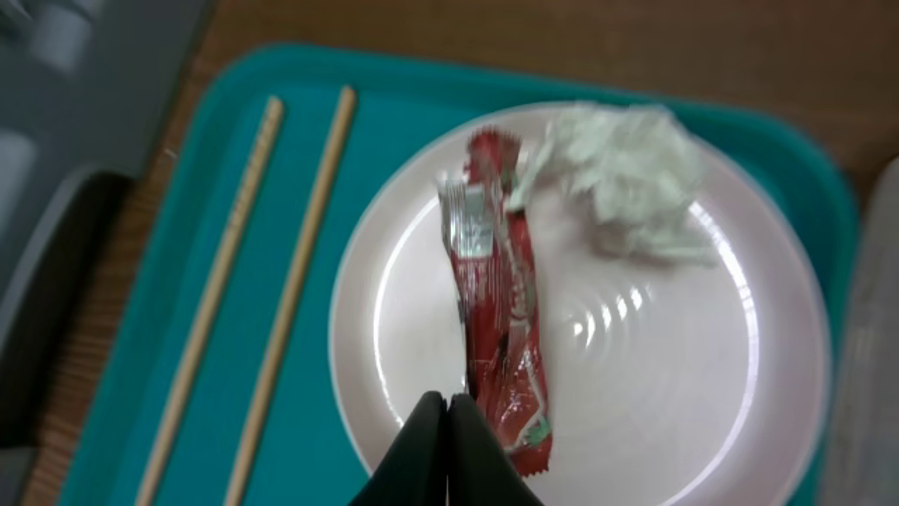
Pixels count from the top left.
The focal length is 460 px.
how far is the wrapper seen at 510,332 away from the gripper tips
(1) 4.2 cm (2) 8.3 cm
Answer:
2
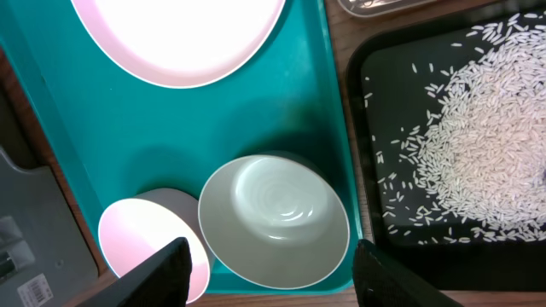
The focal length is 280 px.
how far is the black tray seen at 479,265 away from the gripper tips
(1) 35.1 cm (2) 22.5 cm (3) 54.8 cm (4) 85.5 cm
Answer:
2
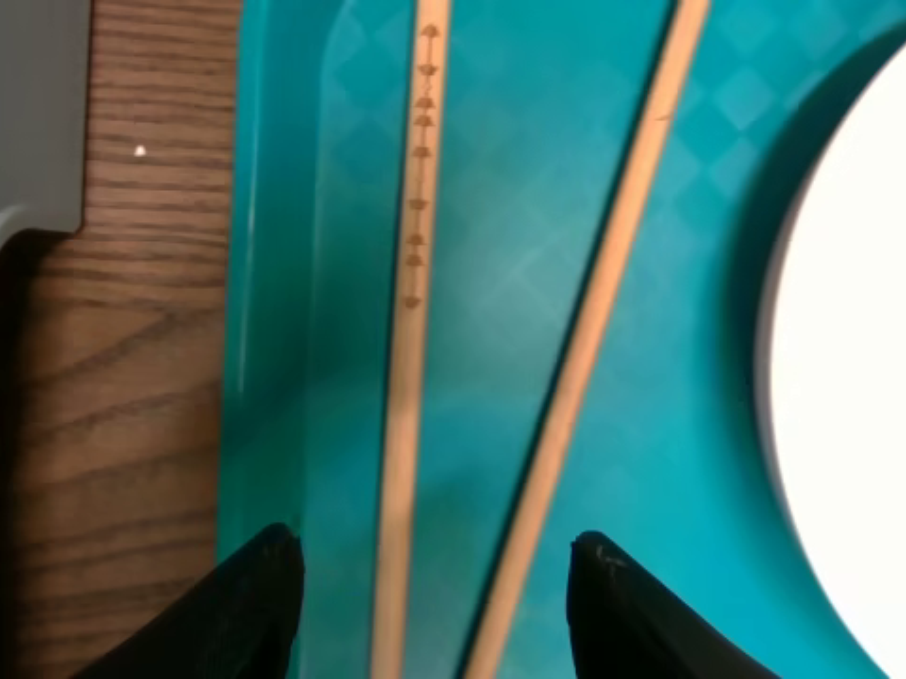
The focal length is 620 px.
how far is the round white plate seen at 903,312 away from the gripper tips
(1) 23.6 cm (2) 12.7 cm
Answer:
2
